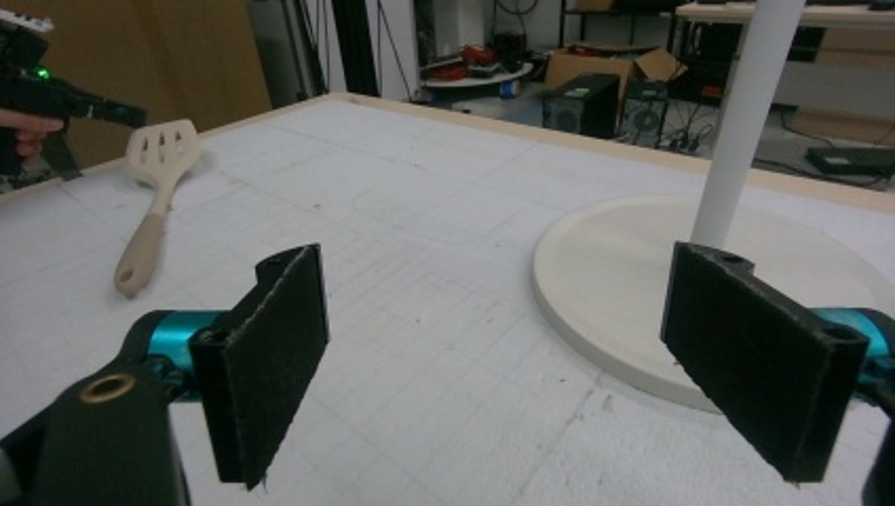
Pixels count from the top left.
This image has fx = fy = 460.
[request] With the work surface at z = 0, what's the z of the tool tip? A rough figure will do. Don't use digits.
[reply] One hundred twenty-four millimetres.
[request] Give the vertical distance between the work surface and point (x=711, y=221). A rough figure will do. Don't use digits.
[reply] Fifty millimetres.
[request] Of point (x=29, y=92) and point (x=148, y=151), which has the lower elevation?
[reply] Point (x=148, y=151).
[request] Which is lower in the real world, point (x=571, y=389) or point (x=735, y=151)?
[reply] Point (x=571, y=389).
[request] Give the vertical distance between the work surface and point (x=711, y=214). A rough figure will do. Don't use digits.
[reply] Fifty-five millimetres.
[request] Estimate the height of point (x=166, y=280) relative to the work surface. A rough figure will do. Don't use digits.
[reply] Zero millimetres.
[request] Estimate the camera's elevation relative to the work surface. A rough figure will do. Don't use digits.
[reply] One hundred ninety-one millimetres.
